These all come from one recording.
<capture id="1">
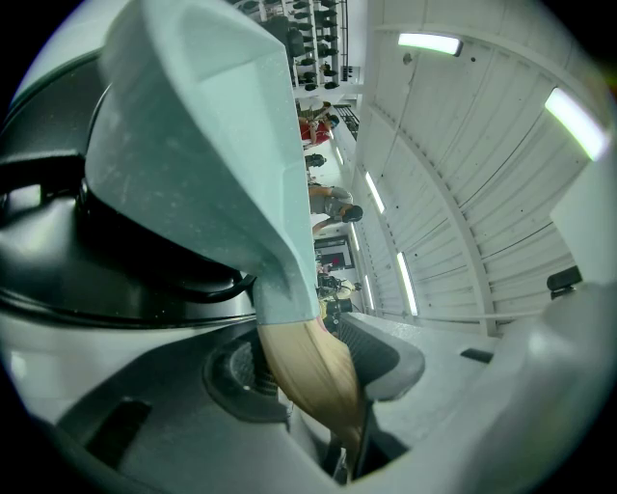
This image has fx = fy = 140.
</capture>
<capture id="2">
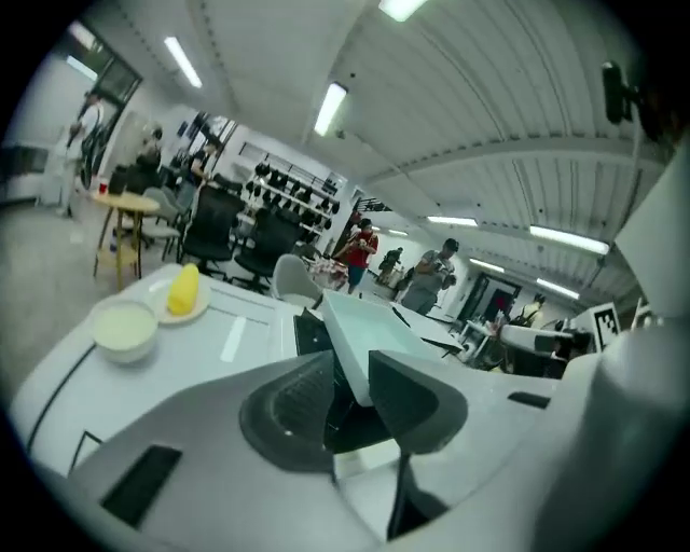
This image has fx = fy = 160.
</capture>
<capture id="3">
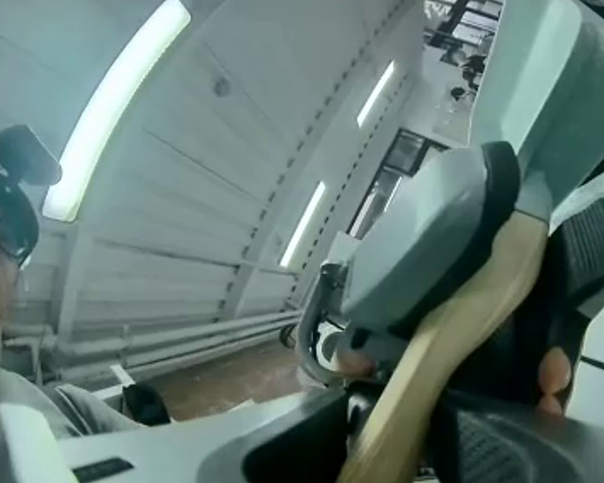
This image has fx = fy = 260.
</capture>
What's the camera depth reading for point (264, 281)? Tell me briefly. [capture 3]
About 3.56 m from the camera.
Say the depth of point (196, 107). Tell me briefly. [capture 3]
Close to 1.87 m.
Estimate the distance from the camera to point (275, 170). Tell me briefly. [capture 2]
Roughly 2.61 m from the viewpoint.
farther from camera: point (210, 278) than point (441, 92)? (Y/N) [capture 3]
N
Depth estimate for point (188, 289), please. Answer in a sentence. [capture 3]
The depth is 2.57 m.
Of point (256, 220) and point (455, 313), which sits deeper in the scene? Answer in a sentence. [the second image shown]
I'd go with point (455, 313).
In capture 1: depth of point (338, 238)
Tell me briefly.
Looks like 4.72 m.
